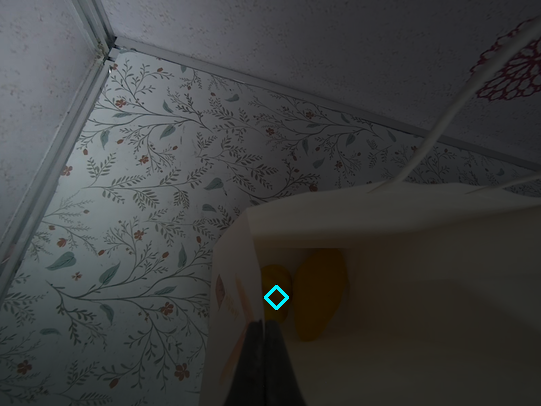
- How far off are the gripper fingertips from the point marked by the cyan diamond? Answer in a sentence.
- The distance separating the point marked by the cyan diamond from the fingertips is 208 millimetres.
